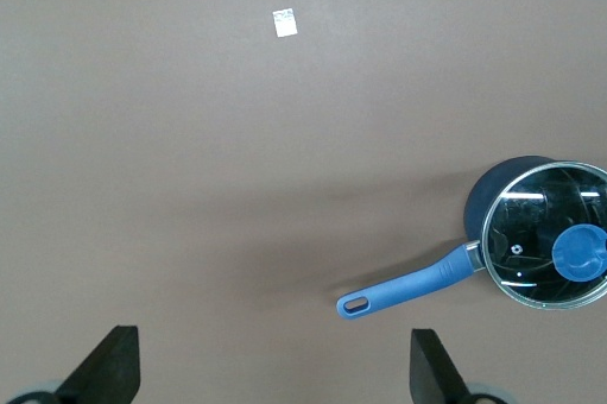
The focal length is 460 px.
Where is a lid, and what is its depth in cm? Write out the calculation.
Position in the image: (558, 235)
Endpoints: (558, 162), (558, 308)
Size in the image = 308 − 162 = 146 px
Real size ≈ 16.9 cm
Distance = focal length × real size / size in the image = 460 × 16.9 / 146 = 53.2 cm
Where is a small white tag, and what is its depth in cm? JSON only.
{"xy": [284, 16], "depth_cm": 55.7}
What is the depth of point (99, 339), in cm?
62.7
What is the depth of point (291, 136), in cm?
57.9
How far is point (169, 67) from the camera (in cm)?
56.9
